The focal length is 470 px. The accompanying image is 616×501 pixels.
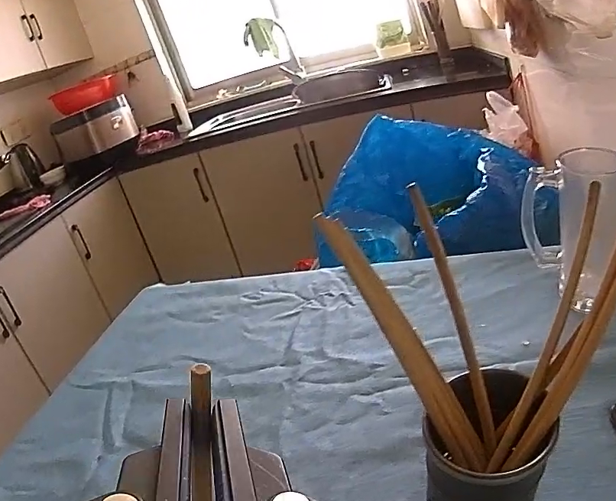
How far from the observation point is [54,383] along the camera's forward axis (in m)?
1.212

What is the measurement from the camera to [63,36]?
1.780 meters

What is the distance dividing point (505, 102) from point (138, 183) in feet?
4.248

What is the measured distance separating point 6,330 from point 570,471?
1.276m

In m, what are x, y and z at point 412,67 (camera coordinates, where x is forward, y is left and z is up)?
(1.825, -0.464, 0.751)

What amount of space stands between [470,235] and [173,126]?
1680 millimetres

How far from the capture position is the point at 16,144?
179.6 centimetres

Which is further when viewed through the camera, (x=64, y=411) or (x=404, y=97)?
(x=404, y=97)

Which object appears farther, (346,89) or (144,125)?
(144,125)

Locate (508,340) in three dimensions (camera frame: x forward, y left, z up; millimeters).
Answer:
(431, -203, -82)

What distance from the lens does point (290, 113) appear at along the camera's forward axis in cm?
150.1

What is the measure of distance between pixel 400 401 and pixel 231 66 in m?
2.005

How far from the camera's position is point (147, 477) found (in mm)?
82

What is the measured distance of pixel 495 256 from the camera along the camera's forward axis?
0.570 metres

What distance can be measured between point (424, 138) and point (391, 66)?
46.40 inches

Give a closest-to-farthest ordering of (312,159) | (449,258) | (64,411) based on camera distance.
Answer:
(64,411), (449,258), (312,159)

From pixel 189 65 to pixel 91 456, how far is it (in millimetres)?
2058

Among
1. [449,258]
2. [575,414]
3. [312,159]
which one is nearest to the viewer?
[575,414]

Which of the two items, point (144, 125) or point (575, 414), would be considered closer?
point (575, 414)

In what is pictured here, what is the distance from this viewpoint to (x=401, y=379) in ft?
1.382

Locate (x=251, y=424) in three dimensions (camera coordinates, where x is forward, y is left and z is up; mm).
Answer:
(406, 47, -159)

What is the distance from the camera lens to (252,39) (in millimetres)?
1704

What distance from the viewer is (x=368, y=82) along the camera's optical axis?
151.7 centimetres
